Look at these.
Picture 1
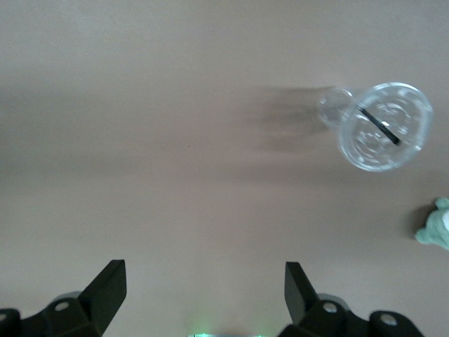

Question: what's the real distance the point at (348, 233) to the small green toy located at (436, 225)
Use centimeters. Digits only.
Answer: 14.3

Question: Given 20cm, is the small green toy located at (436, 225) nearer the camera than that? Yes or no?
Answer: no

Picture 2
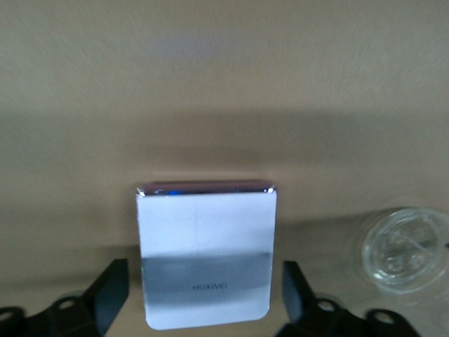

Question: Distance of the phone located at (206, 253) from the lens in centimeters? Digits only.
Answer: 14.9

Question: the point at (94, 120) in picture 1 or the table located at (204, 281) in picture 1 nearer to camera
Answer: point at (94, 120) in picture 1

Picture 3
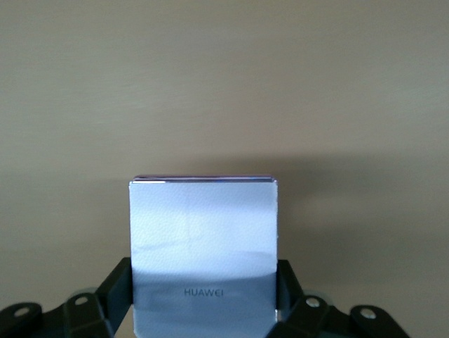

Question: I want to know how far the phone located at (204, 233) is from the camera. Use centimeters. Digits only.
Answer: 13.2

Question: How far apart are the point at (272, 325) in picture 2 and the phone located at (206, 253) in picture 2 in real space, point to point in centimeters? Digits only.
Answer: 8.4

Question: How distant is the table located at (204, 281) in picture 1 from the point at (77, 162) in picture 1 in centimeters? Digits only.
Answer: 33.9

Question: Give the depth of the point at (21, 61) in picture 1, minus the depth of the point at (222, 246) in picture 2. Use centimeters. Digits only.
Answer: 24.4

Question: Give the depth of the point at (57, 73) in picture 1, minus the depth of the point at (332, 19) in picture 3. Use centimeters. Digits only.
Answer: 21.2

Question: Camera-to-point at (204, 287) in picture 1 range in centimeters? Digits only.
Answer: 57.1

